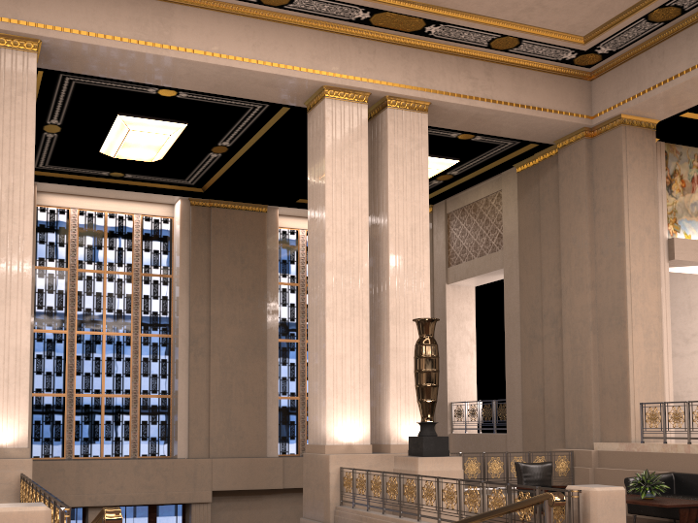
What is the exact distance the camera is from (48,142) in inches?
614

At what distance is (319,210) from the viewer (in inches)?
505

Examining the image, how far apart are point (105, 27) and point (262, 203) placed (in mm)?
8074

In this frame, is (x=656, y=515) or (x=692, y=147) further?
(x=692, y=147)

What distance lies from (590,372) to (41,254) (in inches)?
444

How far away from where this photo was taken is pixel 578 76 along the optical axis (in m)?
14.9

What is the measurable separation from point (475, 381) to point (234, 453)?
551cm

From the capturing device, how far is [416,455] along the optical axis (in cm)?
1109

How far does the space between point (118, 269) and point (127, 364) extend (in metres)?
2.09

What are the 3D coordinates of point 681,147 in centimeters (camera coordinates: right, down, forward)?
(590, -198, 1590)

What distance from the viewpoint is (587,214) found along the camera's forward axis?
14.7m

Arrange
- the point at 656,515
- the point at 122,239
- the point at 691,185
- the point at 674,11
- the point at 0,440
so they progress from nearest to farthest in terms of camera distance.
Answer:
the point at 0,440, the point at 656,515, the point at 674,11, the point at 691,185, the point at 122,239

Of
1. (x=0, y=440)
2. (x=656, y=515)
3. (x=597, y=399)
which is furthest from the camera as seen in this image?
(x=597, y=399)

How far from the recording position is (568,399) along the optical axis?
14.6m

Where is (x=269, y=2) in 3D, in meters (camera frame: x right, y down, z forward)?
(-1.12, -3.57, 12.34)

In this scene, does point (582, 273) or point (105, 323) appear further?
point (105, 323)

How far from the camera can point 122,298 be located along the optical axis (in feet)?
60.5

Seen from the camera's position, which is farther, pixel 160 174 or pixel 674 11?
pixel 160 174

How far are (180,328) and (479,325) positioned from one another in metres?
8.03

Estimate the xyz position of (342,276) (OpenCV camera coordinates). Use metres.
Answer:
(-0.10, 0.22, 12.56)

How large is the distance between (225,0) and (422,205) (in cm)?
410

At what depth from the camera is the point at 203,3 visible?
12.2m

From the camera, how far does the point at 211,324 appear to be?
60.7 ft
